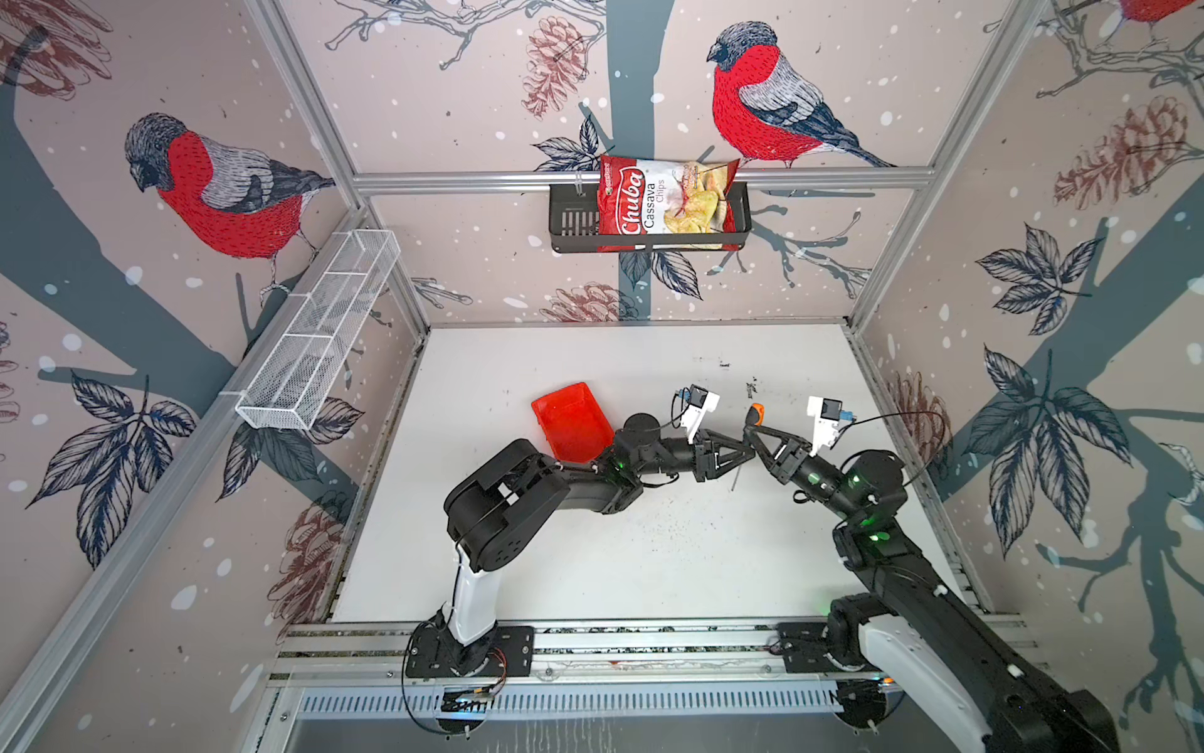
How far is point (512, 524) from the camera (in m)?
0.495
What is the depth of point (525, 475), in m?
0.563
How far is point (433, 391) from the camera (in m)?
1.103
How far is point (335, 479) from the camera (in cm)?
91.1
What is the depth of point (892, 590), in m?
0.562
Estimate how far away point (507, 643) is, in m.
0.751
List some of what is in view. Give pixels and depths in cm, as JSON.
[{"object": "white wire mesh shelf", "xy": [328, 312], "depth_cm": 82.7}]
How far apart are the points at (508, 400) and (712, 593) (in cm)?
60.2
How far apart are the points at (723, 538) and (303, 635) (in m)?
0.759
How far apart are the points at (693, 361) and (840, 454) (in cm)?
39.2
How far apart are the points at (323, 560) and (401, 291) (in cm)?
62.7
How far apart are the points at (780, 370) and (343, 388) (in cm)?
100.0
